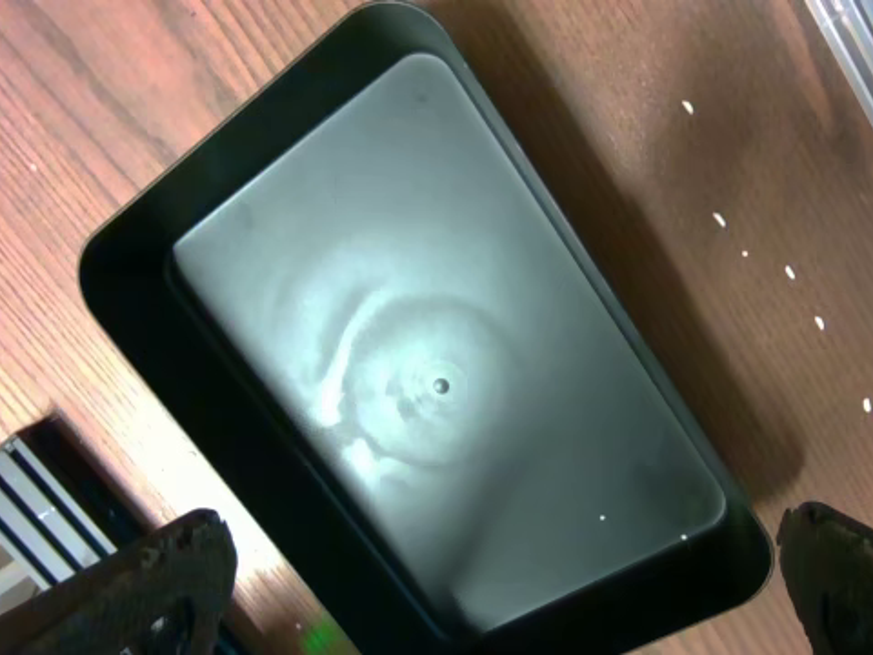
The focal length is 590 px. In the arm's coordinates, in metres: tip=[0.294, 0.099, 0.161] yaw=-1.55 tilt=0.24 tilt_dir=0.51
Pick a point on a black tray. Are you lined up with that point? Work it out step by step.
Black tray: pixel (353, 302)
Spot straight below the gripper: (543, 313)
Error right in the image ≈ -0.086 m
Error up in the image ≈ 0.002 m
Image right, in the arm's axes = (cos(yaw), sin(yaw)) = (cos(-1.55), sin(-1.55)) = (0.021, -1.000)
Image up, in the arm's axes = (-sin(yaw), cos(yaw)) = (1.000, 0.021)
Move = error right × image right + error up × image up = -0.086 × (0.021, -1.000) + 0.002 × (1.000, 0.021) = (0.000, 0.086) m
Target = tip + move = (0.294, 0.099) + (0.000, 0.086) = (0.294, 0.185) m
Distance to move = √(0.000² + 0.086²) = 0.086 m
Lined up (within 0.02 m)? 0.086 ≥ 0.02, so no
